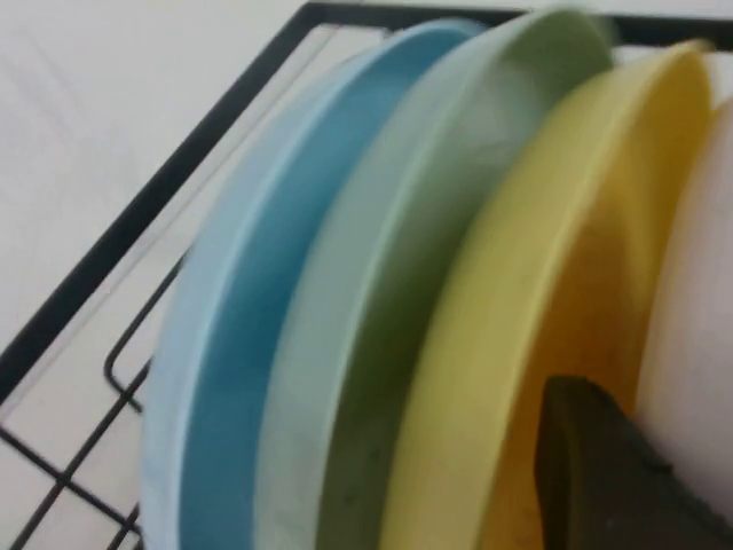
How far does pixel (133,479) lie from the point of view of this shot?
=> 348 millimetres.
